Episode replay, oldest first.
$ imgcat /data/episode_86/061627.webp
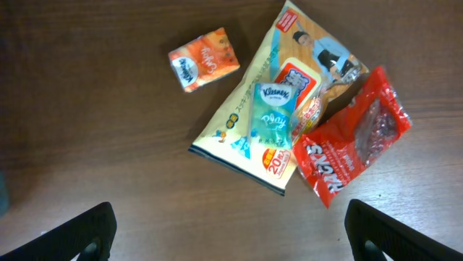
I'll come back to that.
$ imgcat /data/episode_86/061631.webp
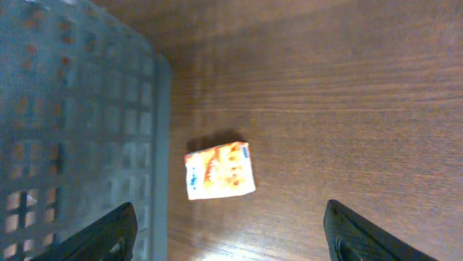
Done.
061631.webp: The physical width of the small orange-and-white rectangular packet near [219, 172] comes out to 5.4 centimetres.
